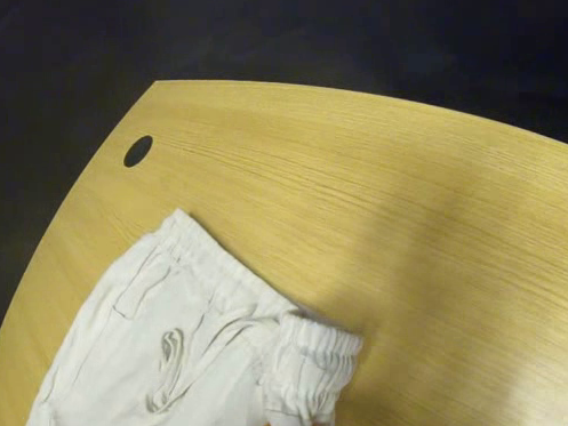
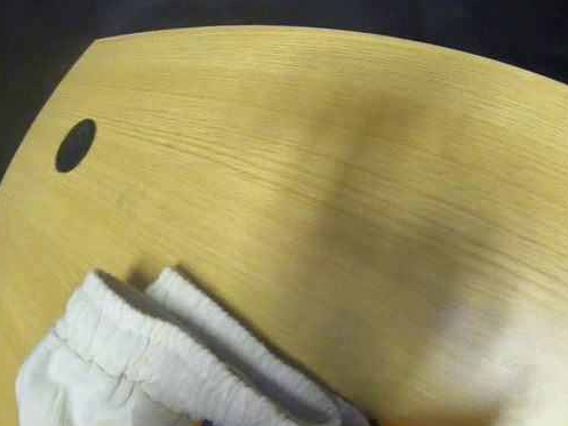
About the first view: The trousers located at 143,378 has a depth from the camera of 10.2 in.
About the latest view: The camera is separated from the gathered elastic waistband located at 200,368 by 5.2 in.
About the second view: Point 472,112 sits 6.6 in from the camera.
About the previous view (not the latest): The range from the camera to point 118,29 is 17.6 in.
